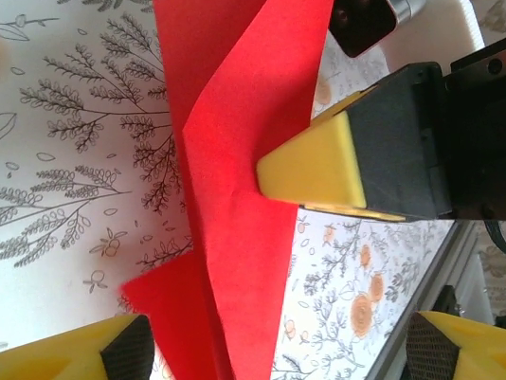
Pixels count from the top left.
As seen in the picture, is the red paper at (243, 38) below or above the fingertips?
The red paper at (243, 38) appears above the fingertips in the picture.
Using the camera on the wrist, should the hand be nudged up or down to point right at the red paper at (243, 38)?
To face the red paper head-on, the arm should shift in its camera frame up.
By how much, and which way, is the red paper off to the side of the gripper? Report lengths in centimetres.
The off-center distance of the red paper from the gripper centerline is 1.2 centimeters left.
